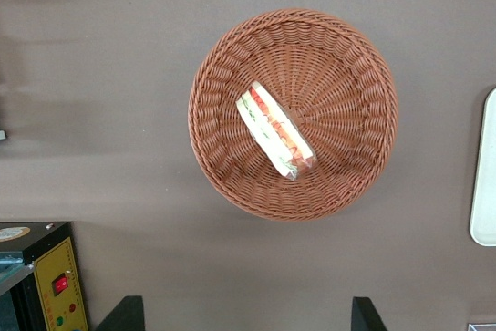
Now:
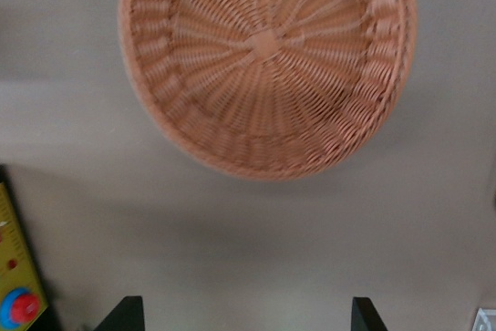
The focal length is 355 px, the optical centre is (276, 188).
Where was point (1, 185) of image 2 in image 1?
[68, 239]
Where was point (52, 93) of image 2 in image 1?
[120, 162]
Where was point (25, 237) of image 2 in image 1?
[80, 285]
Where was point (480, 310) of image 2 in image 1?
[470, 324]
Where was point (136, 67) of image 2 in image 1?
[198, 140]
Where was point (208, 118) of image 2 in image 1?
[246, 176]
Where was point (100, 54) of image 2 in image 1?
[163, 131]
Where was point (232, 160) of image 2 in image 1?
[267, 207]
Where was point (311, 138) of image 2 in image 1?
[326, 187]
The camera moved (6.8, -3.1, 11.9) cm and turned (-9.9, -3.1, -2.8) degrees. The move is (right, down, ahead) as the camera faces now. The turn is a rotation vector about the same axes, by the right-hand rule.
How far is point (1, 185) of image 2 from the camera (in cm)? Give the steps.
Same point in image 1: (68, 239)
Lens distortion: small
Corrected for the turn = (68, 239) rotated by (9.9, 3.1, 2.8) degrees = (94, 167)
Disparity in x = 94 - 1 = 93 px
Pixels from centre = 94 - 276 = -182 px
Depth = (focal length · move right - pixels from centre · move ahead) / disparity = (355 · 6.8 - (-182) · 11.9) / 93 = (2414 - (-2165.8)) / 93 = 4579.8 / 93 = 49.2 cm
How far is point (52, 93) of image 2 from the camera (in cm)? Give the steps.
Same point in image 1: (120, 162)
Lens distortion: small
Corrected for the turn = (120, 162) rotated by (9.9, 3.1, 2.8) degrees = (141, 93)
Disparity in x = 141 - 52 = 89 px
Pixels from centre = 141 - 276 = -135 px
Depth = (focal length · move right - pixels from centre · move ahead) / disparity = (355 · 6.8 - (-135) · 11.9) / 89 = (2414 - (-1606.5)) / 89 = 4020.5 / 89 = 45.2 cm
